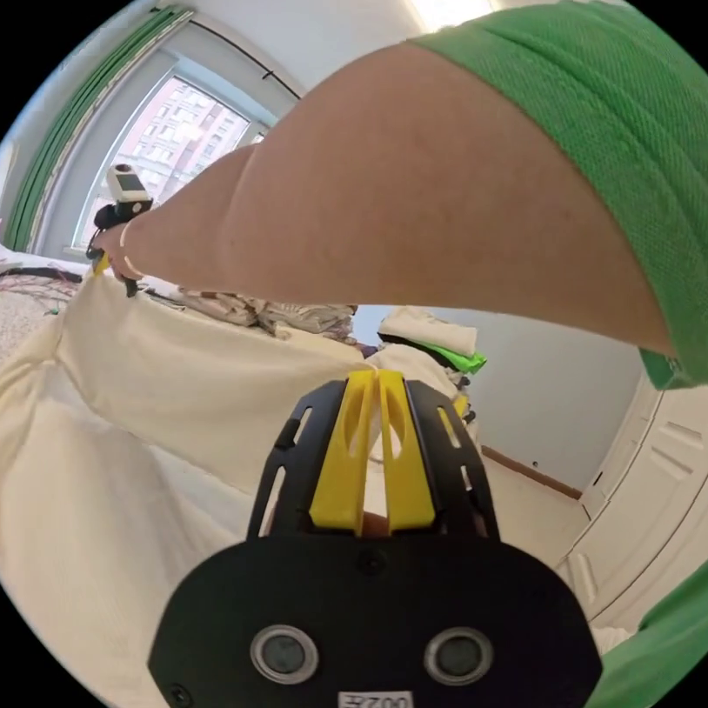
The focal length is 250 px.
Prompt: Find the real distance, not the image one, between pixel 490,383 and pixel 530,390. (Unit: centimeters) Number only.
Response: 41.6

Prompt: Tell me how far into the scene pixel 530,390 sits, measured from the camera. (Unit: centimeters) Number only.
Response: 202.9

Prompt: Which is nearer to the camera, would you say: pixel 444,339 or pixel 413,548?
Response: pixel 413,548

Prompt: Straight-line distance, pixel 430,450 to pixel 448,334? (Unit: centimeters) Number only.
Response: 86.2

